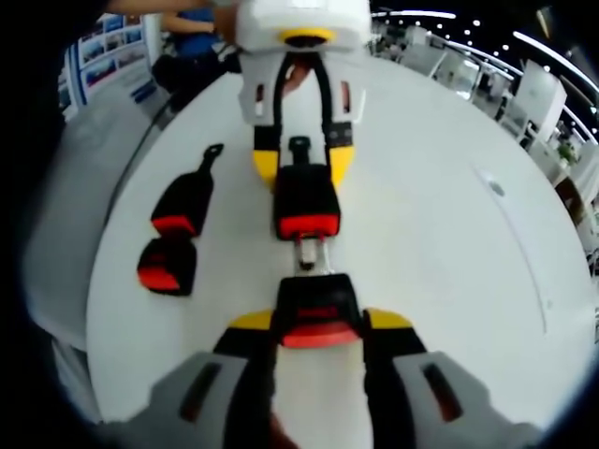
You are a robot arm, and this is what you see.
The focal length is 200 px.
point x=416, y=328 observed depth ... 12 cm.
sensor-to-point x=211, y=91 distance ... 46 cm.
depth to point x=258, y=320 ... 9 cm.
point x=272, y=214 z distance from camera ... 18 cm.
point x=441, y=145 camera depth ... 28 cm.
